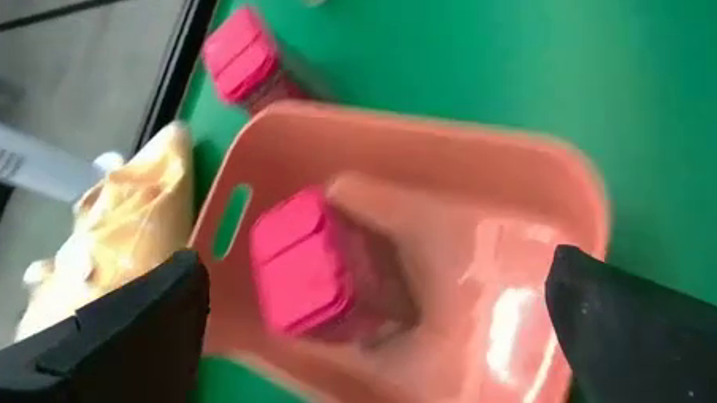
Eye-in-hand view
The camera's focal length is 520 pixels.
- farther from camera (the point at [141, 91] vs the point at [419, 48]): point at [141, 91]
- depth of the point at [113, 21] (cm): 254.2
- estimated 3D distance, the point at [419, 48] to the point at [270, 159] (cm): 13.3
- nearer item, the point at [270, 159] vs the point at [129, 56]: point at [270, 159]
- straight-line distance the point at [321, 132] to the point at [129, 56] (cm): 239.7
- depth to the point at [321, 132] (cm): 29.7
